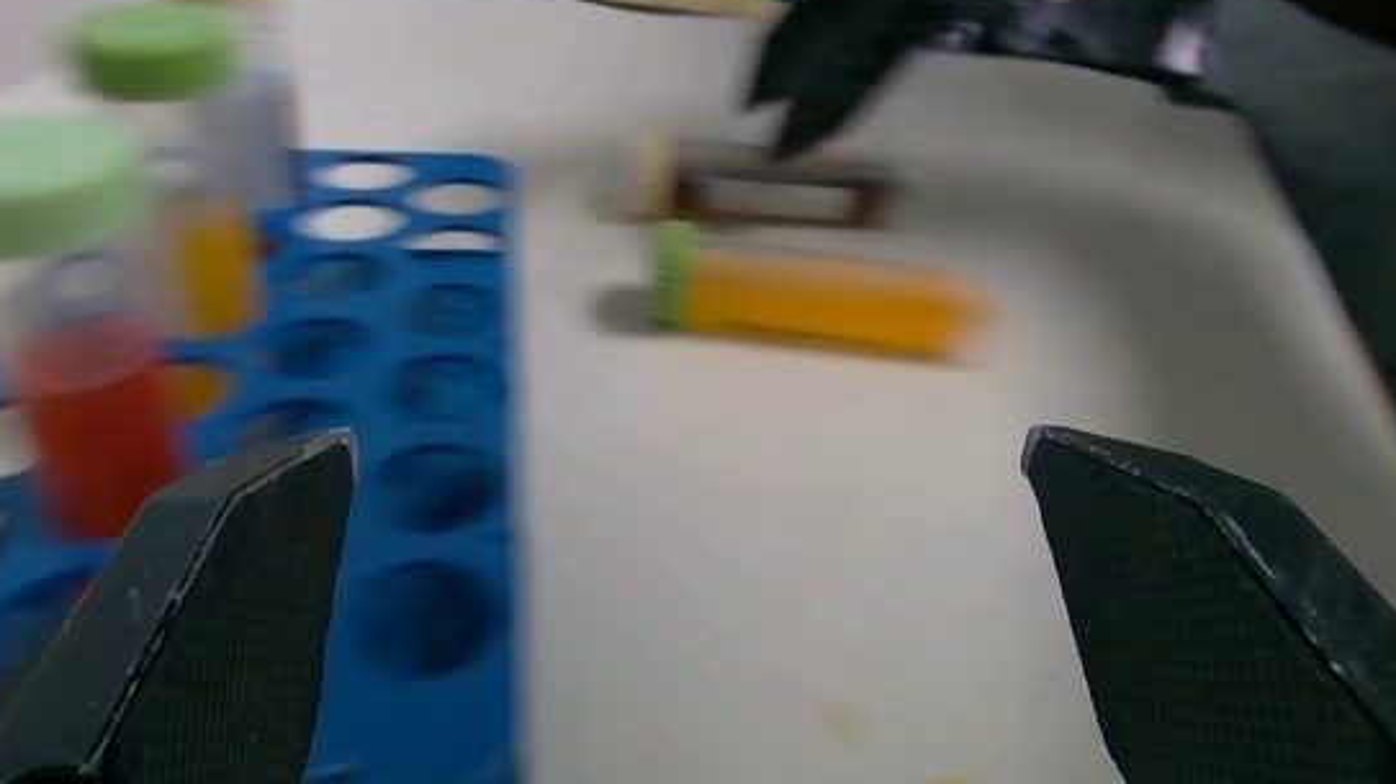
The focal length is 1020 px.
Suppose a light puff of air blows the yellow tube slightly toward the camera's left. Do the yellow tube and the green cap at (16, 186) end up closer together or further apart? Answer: Closer together
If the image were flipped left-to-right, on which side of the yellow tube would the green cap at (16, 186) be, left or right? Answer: Right
